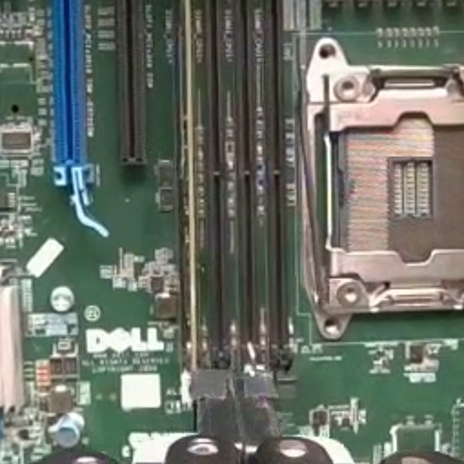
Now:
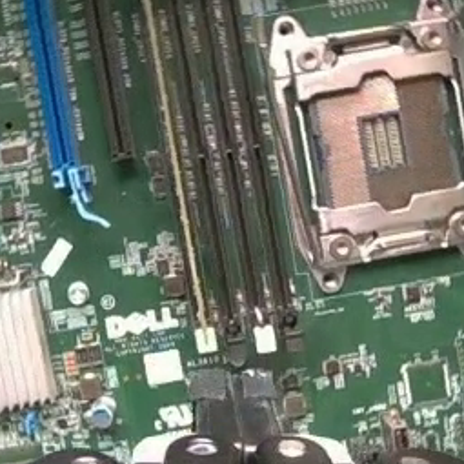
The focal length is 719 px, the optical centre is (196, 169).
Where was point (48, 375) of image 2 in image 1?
[16, 381]
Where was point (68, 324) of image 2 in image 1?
[46, 330]
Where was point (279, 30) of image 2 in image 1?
[320, 52]
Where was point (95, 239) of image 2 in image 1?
[89, 244]
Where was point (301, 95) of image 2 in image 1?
[332, 125]
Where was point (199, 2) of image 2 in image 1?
[239, 9]
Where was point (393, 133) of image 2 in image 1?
[423, 181]
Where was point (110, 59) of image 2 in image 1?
[135, 54]
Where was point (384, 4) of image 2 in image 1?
[435, 42]
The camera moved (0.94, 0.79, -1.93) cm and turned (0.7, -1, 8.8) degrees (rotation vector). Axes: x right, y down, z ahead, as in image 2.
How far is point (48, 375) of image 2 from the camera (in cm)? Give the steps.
In image 1: (16, 381)
Lens distortion: small
With the camera's turn undone = (16, 381) rotated by (-0.7, 1, -8.8) degrees = (64, 414)
Shift in y = 414 - 375 = 39 px
Pixels from centre = 414 - 169 = 245 px
Depth = (focal length * move down - pixels from centre * move ahead) / shift = (719 * 0.79 - 245 * (-1.93)) / 39 = (568.01 - (-472.85)) / 39 = 1040.86 / 39 = 26.7 cm
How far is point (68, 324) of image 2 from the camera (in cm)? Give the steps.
In image 1: (46, 330)
Lens distortion: small
With the camera's turn undone = (46, 330) rotated by (-0.7, 1, -8.8) degrees = (86, 359)
Shift in y = 359 - 324 = 35 px
Pixels from centre = 359 - 169 = 190 px
Depth = (focal length * move down - pixels from centre * move ahead) / shift = (719 * 0.79 - 190 * (-1.93)) / 35 = (568.01 - (-366.7)) / 35 = 934.71 / 35 = 26.7 cm
